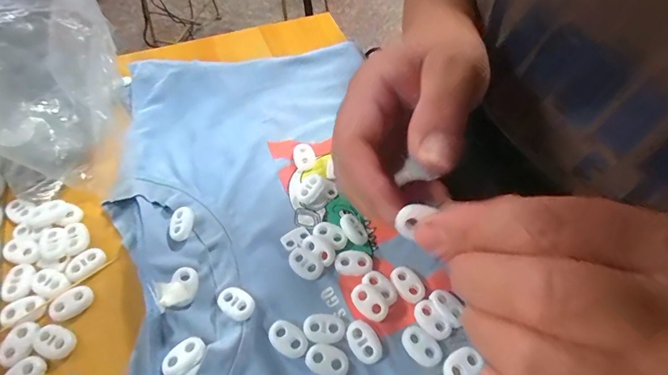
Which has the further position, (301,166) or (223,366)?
(301,166)

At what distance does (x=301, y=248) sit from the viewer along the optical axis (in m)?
0.227

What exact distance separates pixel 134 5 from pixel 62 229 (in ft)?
4.798

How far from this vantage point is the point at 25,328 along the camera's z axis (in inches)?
7.98

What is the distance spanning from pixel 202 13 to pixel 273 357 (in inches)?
51.35

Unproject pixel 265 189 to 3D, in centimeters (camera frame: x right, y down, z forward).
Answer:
(-4.8, 0.1, 25.8)

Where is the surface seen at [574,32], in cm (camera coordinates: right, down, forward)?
(12.9, -8.4, 20.0)

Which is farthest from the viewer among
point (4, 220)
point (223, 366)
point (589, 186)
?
point (4, 220)

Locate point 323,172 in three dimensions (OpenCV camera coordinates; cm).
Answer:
(-0.8, -1.1, 26.8)

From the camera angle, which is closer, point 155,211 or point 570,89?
point 570,89

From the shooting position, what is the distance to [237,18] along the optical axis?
1.259 metres

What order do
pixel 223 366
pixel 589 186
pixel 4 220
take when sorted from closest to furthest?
pixel 223 366
pixel 589 186
pixel 4 220

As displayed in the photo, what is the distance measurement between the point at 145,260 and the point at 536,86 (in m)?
0.252

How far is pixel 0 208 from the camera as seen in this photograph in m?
0.242

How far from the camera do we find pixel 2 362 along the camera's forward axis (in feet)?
0.630

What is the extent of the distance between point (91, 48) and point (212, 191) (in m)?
0.121

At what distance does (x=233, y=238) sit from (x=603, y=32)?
0.768 feet

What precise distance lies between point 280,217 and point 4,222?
0.585ft

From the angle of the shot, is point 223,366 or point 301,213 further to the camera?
point 301,213

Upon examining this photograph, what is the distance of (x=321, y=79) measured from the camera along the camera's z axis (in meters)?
0.316

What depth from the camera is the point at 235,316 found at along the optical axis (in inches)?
7.99

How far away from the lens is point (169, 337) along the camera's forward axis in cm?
20.1

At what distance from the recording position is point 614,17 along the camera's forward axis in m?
0.187
